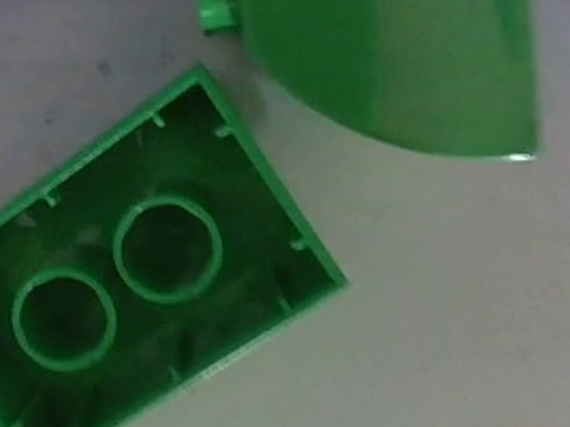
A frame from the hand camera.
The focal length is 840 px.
Judging from the image, how far is pixel (389, 99) from the green brick seen at (120, 276)? 3.9 cm
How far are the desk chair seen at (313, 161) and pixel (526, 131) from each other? This photo doesn't show any desk chair.
What depth would a depth sensor at the camera report for pixel (180, 69)? 12.0 cm
